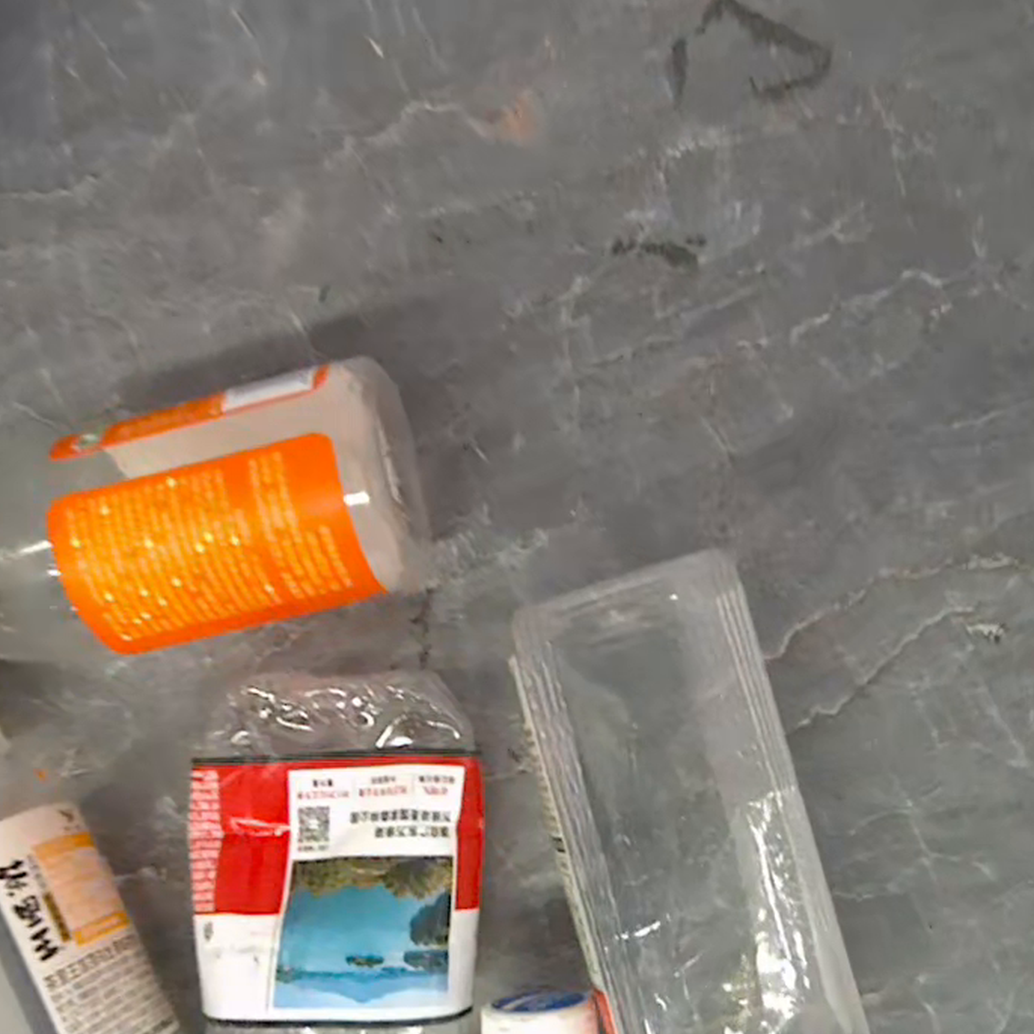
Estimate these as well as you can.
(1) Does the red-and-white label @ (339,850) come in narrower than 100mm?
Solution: Yes
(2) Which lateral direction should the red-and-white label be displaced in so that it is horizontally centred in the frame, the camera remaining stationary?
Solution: Right
